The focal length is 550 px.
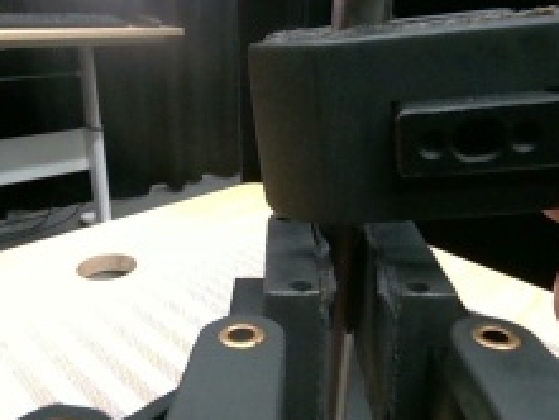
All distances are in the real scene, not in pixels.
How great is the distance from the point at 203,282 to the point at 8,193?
1895mm

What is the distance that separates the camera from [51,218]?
209.0cm

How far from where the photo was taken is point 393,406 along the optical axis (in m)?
0.081

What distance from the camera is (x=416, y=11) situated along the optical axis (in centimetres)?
133.5

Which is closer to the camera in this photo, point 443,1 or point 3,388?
point 3,388

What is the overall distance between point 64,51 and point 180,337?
1.805 metres

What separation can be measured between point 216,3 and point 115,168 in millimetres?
827

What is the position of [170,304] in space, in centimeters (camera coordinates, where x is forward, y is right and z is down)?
(41.4, -8.2, 7.2)

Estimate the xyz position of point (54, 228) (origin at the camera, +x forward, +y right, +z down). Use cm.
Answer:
(201.3, -82.5, 7.0)

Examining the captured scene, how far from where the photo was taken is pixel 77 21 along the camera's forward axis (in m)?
1.493

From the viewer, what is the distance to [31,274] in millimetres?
450

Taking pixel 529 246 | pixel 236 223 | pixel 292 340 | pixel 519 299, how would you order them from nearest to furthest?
pixel 292 340, pixel 519 299, pixel 236 223, pixel 529 246

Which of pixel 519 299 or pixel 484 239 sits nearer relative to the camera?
pixel 519 299

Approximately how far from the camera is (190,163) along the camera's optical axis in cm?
253.0

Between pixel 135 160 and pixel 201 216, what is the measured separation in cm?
184.1

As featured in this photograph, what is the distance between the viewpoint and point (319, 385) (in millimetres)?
83

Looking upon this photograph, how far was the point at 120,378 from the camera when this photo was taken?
336 mm

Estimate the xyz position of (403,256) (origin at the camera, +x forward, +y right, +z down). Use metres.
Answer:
(0.087, 0.020, 0.007)

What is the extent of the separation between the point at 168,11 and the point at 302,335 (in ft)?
7.688

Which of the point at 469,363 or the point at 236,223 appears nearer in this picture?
the point at 469,363

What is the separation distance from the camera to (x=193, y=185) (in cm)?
254.4

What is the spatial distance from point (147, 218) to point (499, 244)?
0.970m

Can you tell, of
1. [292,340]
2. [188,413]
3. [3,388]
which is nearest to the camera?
[188,413]
